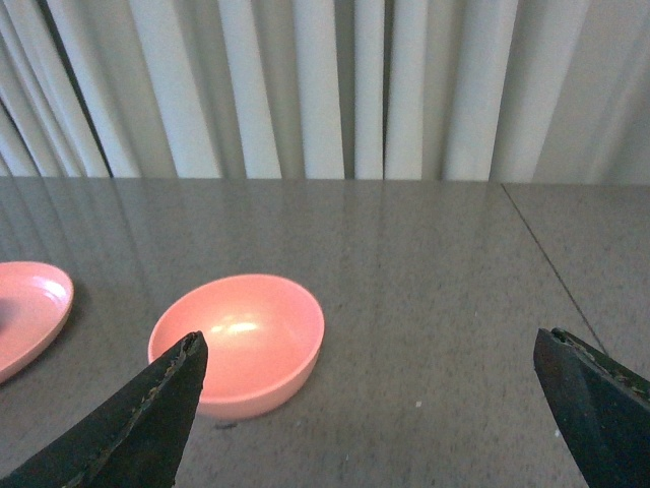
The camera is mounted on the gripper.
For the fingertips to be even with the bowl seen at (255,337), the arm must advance 0.206 m.
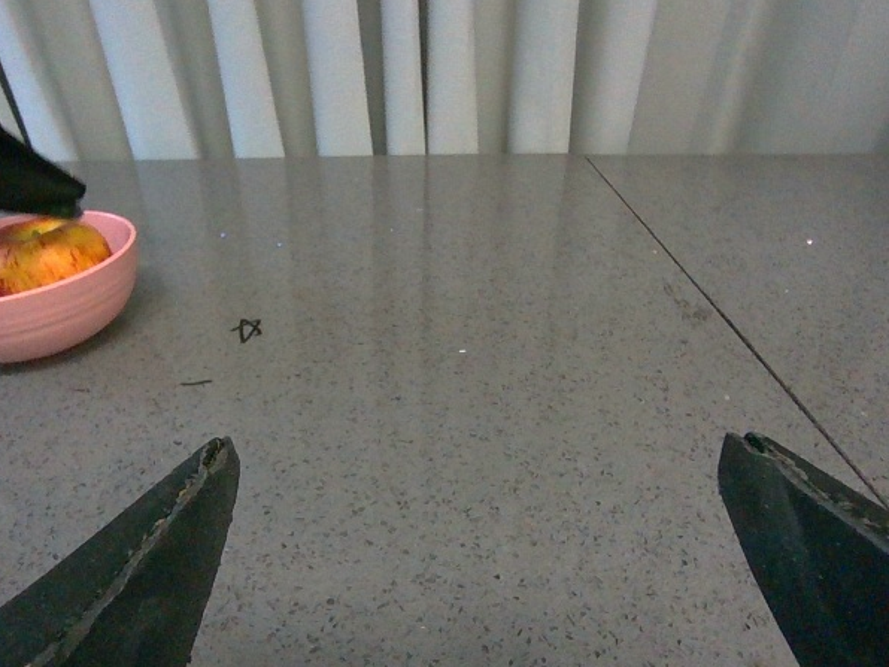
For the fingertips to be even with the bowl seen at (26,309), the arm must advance 0.183 m.
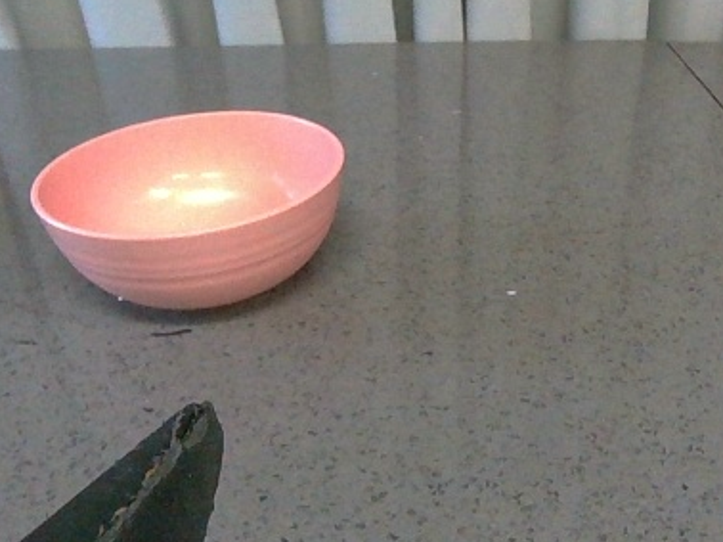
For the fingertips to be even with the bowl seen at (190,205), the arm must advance 0.278 m.
